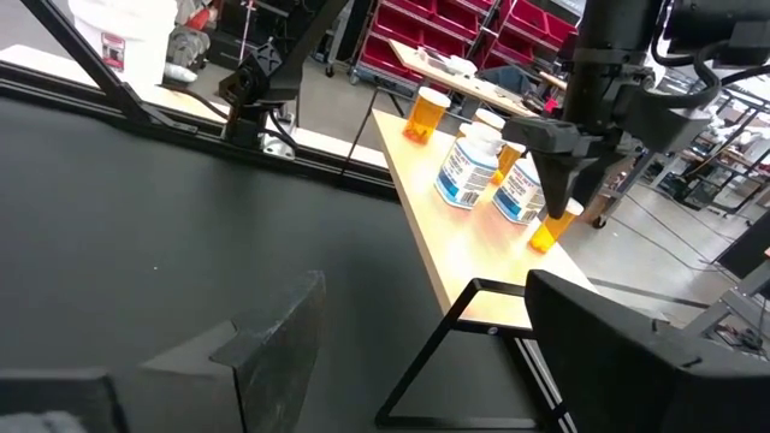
Input: Do you know how wide the bottle at pixel <469, 166> is in metres? Return JSON.
Output: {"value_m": 0.051}
Input: How long is the bottle at pixel <469, 166> at its longest point in metres? Return JSON.
Output: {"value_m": 0.089}
Input: Looking at this photo, what's the depth of the white cap at pixel <426, 92> in metres? Return JSON.
Output: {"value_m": 0.525}
Input: Depth reading at the bottle at pixel <469, 166> in metres? Return JSON.
Output: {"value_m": 0.391}
